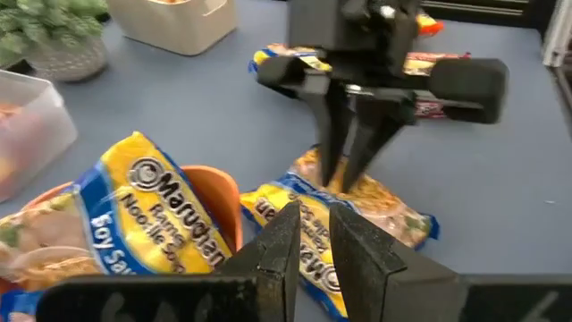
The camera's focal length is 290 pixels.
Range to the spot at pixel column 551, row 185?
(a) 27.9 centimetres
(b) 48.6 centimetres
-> a
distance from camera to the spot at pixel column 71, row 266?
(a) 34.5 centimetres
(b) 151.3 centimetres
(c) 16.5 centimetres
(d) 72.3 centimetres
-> c
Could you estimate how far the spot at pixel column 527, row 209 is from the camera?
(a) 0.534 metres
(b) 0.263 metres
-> b
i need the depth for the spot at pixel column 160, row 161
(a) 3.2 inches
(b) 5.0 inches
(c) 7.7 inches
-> c
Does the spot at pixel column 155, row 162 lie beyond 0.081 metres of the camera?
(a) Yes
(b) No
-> a
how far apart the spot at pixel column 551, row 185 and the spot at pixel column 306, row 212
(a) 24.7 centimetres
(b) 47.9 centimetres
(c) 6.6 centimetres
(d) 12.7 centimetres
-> a
